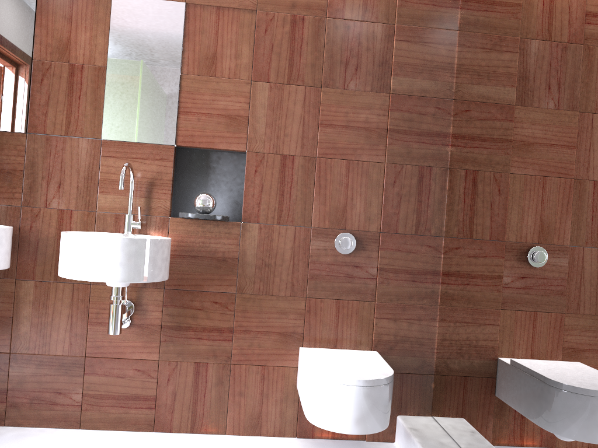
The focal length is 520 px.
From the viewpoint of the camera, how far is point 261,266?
232cm

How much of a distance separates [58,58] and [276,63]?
95cm

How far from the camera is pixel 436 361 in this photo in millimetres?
2359

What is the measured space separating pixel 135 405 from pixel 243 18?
179 centimetres

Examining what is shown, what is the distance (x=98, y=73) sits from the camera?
2264 millimetres

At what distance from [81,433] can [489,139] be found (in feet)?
6.81

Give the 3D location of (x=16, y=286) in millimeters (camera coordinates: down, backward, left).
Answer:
(271, -2236, 1221)

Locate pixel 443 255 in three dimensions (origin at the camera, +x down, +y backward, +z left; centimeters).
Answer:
(15, -237, -66)

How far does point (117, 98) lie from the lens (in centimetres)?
227

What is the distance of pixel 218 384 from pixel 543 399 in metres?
1.36

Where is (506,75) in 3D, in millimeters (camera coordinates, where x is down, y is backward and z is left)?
(-539, -1877, -750)

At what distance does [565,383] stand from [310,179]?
1.32 m

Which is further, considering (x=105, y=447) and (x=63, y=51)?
(x=63, y=51)

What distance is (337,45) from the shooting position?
7.70 feet

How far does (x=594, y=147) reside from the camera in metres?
1.35

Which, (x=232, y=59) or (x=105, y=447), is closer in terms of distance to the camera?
(x=105, y=447)

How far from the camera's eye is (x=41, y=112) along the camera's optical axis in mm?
2245

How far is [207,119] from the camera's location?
230cm

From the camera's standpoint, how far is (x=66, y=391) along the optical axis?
225 centimetres

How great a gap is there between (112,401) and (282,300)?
0.86 m
